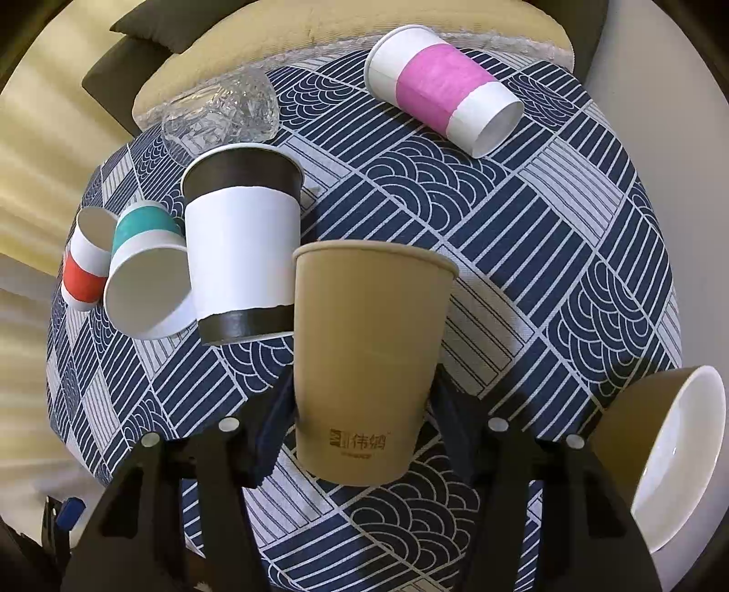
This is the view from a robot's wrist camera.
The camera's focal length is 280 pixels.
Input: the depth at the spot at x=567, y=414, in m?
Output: 0.114 m
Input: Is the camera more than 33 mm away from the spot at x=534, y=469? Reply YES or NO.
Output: YES
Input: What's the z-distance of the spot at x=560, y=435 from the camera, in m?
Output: 0.112 m
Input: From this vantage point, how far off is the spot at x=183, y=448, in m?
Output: 0.064 m
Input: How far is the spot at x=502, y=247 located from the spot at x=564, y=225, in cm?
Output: 5.2 cm
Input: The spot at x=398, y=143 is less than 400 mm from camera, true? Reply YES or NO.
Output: YES
